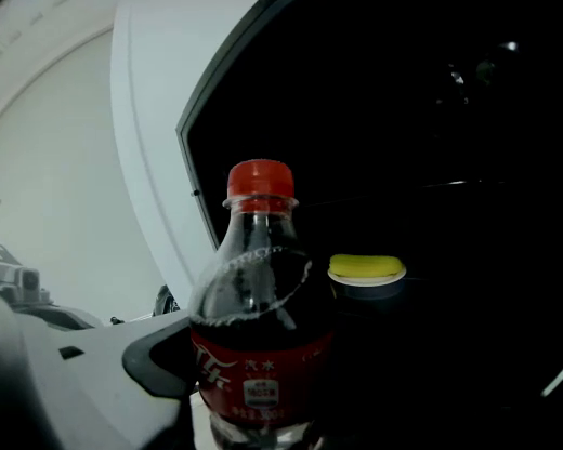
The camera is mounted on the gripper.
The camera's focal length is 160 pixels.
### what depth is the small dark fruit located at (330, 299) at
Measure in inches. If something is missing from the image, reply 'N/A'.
N/A

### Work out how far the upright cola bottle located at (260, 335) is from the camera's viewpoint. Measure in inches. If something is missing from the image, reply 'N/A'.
2.5 inches

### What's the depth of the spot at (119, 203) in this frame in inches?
23.2 inches

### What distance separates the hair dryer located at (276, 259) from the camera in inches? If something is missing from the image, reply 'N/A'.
N/A

